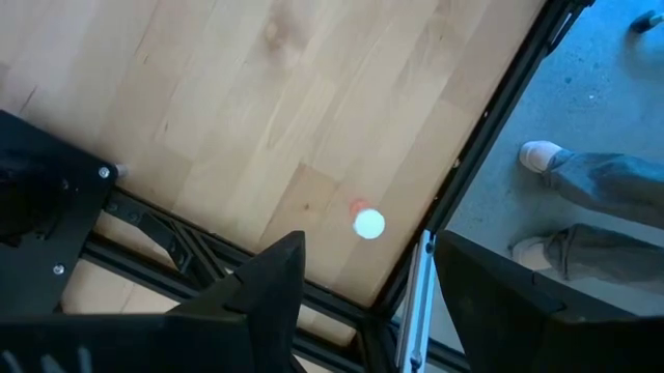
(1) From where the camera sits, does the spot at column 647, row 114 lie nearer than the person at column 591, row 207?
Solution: No
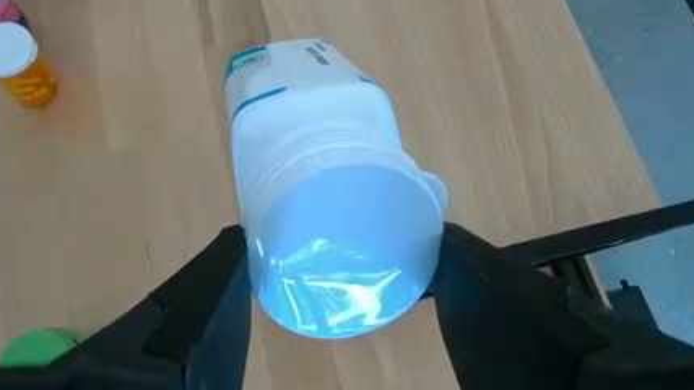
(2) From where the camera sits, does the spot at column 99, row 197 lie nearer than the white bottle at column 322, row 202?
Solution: No
